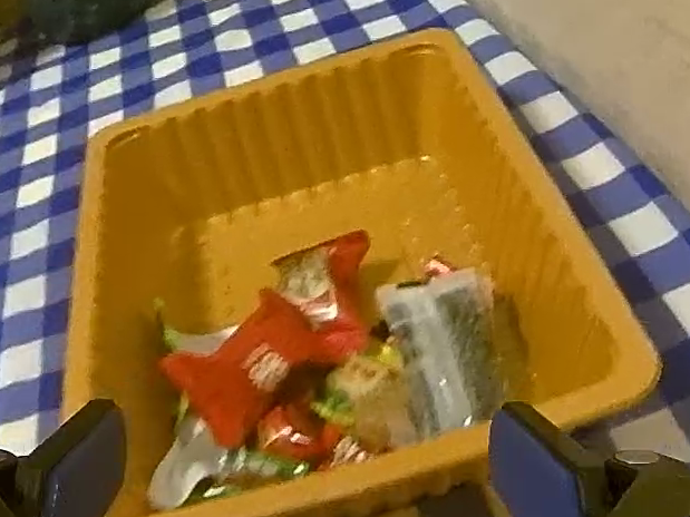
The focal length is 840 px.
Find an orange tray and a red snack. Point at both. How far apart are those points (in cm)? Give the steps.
Orange tray: at (394, 137), depth ≈ 48.3 cm
Red snack: at (232, 383), depth ≈ 34.8 cm
Difference in the image plane ≈ 14.3 cm
Depth difference = 48.3 - 34.8 = 13.5 cm
Distance = √(difference in the image plane² + depth difference²) = √(14.3² + 13.5²) = 19.7 cm
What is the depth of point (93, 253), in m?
0.391
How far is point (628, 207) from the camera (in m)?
0.411
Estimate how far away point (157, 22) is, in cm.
73.5
